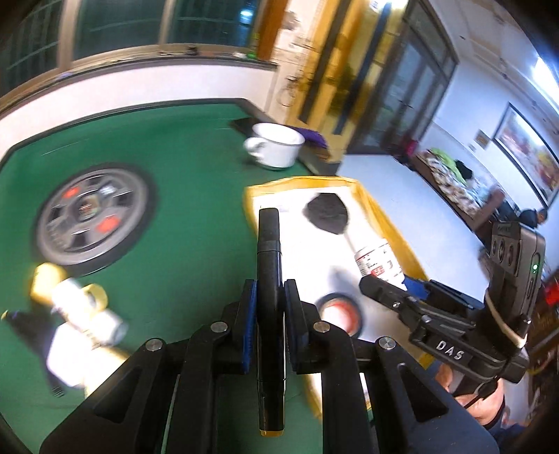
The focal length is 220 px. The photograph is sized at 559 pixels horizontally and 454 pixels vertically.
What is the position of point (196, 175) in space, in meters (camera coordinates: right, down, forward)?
(-0.115, -0.087, 0.324)

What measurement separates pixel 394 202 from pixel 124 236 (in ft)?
7.837

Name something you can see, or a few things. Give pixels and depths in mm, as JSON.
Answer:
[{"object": "round grey wheel-like printed disc", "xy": [91, 217], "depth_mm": 219}, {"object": "green felt-covered table", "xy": [182, 147], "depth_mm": 373}]

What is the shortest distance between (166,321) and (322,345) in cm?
16.3

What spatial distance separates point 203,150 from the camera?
379mm

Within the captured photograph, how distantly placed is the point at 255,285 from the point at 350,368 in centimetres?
6.8

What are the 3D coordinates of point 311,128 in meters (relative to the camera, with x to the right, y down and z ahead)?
(0.313, -0.743, 1.437)

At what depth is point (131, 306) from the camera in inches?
6.81

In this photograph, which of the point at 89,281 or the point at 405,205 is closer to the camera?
the point at 89,281

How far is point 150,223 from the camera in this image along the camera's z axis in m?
0.243

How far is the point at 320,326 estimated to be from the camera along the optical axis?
7.7cm

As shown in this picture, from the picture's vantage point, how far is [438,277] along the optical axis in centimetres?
144.5

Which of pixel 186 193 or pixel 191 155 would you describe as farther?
pixel 191 155

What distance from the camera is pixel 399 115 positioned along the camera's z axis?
7.886 ft

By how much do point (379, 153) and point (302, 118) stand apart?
2045 mm

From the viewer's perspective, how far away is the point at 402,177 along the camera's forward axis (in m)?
2.604

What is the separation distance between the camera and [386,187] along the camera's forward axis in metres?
2.207

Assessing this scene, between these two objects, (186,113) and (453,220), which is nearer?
(186,113)
